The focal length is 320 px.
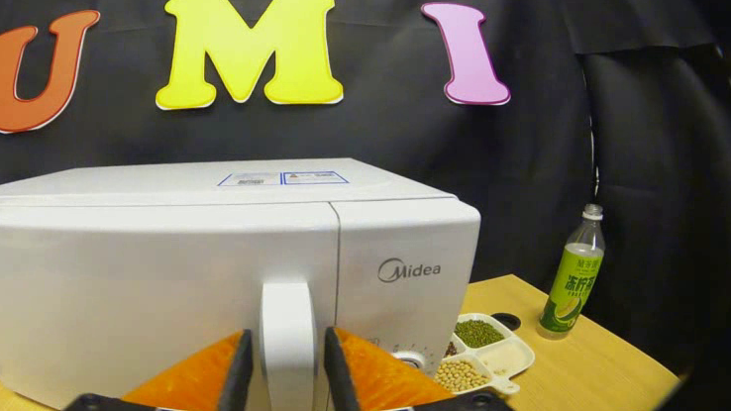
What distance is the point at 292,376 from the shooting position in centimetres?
10.4

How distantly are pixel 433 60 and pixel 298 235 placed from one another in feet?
1.995

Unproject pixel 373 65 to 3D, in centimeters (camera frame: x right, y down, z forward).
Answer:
(2.8, -30.4, 56.0)

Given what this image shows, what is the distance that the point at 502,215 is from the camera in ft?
2.191

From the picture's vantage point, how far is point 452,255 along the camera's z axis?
146 millimetres

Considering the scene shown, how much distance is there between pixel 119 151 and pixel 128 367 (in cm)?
47.4

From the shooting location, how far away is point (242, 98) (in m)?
0.490

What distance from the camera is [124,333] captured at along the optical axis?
111 millimetres

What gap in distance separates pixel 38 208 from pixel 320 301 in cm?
16.0

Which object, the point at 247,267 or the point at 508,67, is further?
the point at 508,67

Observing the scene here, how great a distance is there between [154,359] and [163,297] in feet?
0.160

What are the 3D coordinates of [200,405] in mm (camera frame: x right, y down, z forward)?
(-46, 72, 69)

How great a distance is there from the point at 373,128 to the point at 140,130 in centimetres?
42.6

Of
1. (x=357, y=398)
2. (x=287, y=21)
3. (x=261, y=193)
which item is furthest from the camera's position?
(x=287, y=21)

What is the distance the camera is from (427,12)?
1.868 ft

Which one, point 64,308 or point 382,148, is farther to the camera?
point 382,148

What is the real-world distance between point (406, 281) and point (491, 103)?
624 mm

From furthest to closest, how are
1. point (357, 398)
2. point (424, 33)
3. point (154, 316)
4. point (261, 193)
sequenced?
point (424, 33)
point (261, 193)
point (154, 316)
point (357, 398)

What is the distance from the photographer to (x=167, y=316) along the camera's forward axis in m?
0.116

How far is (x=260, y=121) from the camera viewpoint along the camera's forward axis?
509mm

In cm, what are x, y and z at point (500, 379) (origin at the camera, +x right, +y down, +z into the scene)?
(16.6, 21.8, 28.4)

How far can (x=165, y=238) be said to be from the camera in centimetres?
10.9

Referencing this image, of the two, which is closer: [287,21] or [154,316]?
[154,316]
